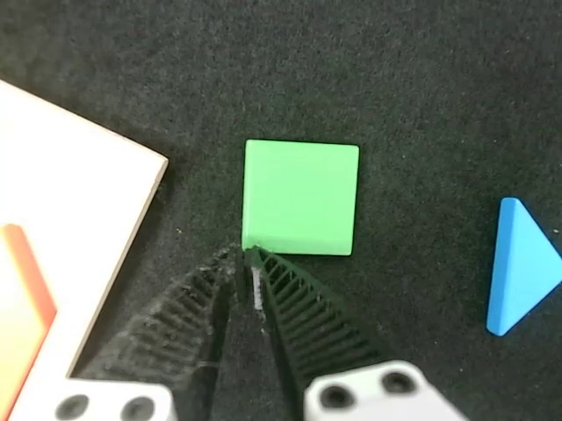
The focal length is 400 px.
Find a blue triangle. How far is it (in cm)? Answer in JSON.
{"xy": [518, 268], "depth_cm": 13.6}
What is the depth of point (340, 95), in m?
0.132
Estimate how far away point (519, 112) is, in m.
0.139
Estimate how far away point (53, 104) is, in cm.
12.4
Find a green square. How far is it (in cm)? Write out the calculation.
Pixel: (302, 196)
Endpoints: (243, 195), (356, 201)
Size in the image = sqrt((356 - 243)^2 + (201 - 195)^2) = 113 px
Physical size ≈ 3.7 cm
Depth = focal length * physical size / size in the image = 400 * 3.7 / 113 = 13.1 cm
